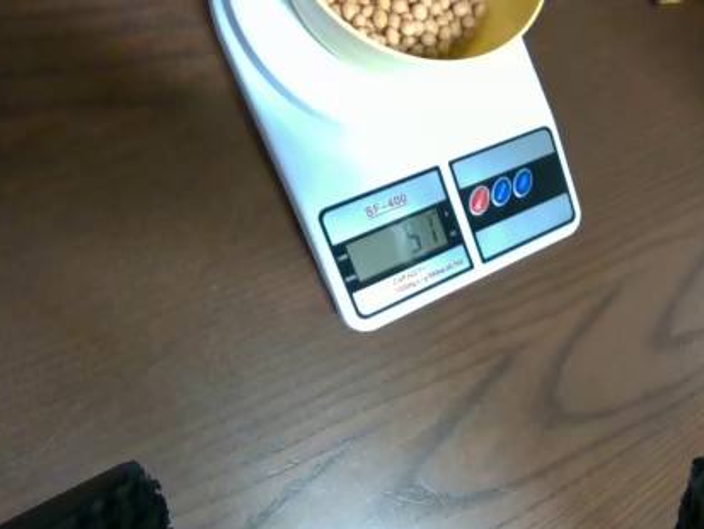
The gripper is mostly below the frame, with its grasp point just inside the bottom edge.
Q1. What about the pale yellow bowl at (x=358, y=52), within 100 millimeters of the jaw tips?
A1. nope

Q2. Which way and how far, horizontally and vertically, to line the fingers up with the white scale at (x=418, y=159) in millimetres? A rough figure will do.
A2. left 4 millimeters / up 17 millimeters

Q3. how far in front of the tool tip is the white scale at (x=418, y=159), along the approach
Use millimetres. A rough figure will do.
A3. 207 millimeters

